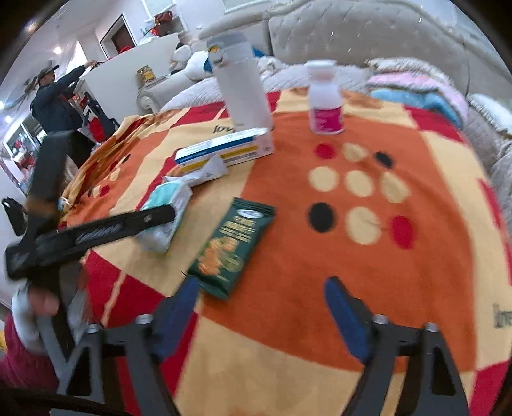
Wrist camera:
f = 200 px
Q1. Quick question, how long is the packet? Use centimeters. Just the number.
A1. 9.8

